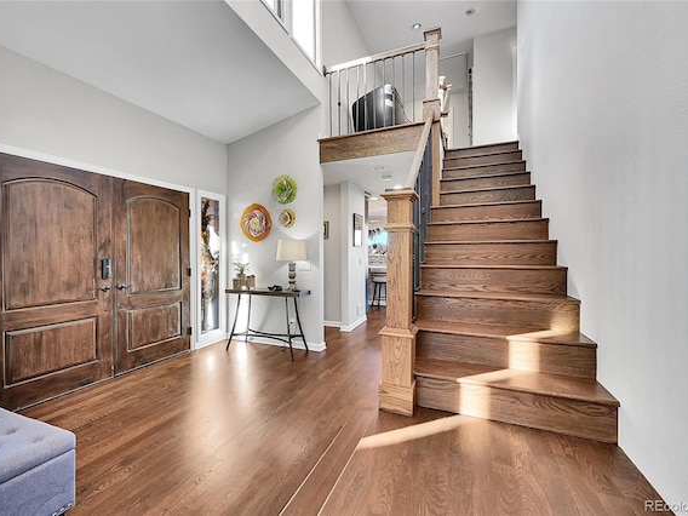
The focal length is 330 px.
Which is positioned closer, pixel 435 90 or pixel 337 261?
pixel 435 90

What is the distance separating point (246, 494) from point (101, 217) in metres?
2.79

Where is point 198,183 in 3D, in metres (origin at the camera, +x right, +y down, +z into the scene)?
(-1.83, -0.93, 4.08)

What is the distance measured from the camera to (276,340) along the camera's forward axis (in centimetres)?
425

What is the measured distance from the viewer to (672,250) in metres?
1.18

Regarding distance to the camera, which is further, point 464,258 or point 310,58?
point 310,58

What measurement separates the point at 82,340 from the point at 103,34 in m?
2.51

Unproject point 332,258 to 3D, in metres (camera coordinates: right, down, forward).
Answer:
(-0.19, 0.01, 5.34)

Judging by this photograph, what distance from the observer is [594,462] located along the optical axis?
146 centimetres

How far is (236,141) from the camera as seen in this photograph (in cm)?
445

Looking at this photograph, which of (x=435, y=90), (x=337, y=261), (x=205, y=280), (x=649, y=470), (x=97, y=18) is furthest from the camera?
(x=337, y=261)

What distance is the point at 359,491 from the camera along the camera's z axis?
1.32 metres

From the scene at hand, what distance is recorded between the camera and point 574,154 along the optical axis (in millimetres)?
2245

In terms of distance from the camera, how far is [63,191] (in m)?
2.75

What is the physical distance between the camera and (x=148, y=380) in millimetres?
3038

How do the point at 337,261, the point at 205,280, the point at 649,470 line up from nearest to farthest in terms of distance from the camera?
the point at 649,470 < the point at 205,280 < the point at 337,261

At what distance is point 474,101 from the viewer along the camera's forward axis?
6353 millimetres

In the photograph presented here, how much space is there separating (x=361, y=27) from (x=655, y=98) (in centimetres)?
591

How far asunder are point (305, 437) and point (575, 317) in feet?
6.01

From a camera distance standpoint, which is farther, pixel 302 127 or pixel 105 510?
pixel 302 127

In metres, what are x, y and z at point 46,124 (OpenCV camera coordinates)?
(-2.41, -1.08, 2.61)

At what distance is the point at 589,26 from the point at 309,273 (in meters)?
3.24

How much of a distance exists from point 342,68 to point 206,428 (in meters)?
4.08
